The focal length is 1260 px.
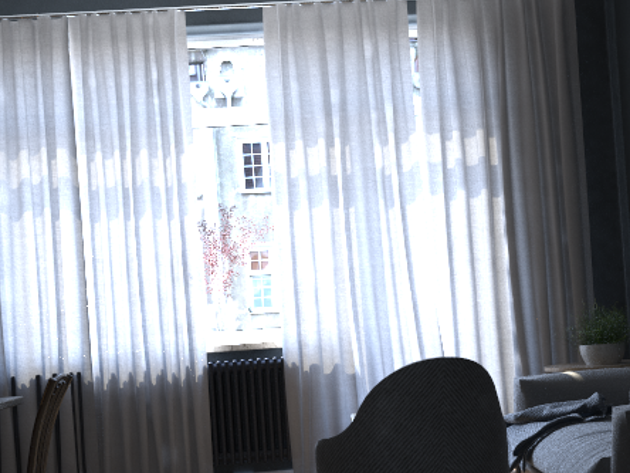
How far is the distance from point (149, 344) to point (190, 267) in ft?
1.61

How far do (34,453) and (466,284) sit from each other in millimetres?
3341

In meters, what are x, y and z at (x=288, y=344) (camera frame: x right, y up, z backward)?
(-0.15, -0.62, -7.23)

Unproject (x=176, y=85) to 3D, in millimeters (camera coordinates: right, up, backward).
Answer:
(-783, 856, -7299)

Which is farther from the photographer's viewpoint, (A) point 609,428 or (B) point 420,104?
(B) point 420,104

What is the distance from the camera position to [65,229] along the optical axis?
7.33 meters

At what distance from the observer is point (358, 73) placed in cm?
733

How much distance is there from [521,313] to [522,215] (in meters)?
0.57

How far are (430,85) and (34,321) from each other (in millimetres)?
2644

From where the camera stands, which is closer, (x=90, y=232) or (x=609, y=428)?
(x=609, y=428)

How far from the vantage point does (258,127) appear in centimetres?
772

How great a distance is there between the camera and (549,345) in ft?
23.6

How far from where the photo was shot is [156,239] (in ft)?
23.8

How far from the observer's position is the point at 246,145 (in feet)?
25.3

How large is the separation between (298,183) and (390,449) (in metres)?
3.62

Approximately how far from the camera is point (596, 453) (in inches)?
177

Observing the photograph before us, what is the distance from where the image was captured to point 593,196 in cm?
747

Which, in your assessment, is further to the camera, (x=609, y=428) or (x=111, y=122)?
(x=111, y=122)

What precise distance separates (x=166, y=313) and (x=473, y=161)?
6.43 ft

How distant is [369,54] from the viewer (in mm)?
7348

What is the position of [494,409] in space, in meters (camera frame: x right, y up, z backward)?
(0.56, -0.54, -3.91)
